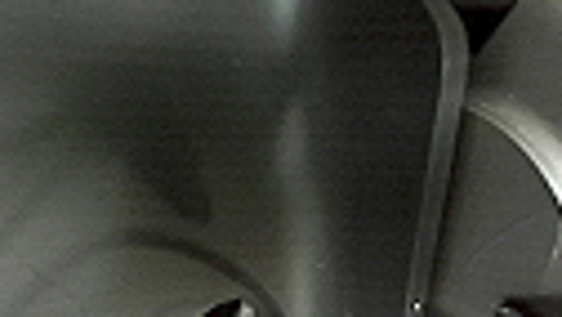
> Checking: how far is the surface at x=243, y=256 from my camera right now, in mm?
148
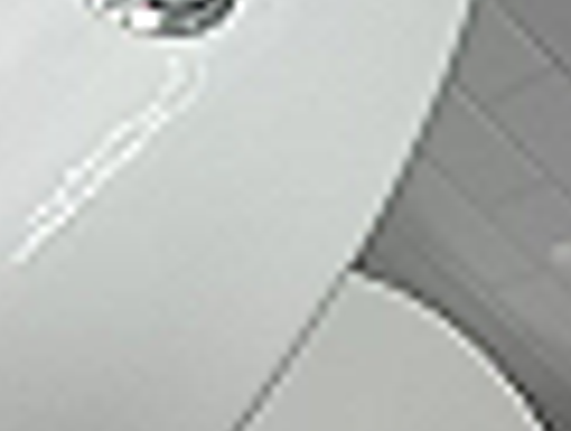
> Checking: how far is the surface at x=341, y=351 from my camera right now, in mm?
672
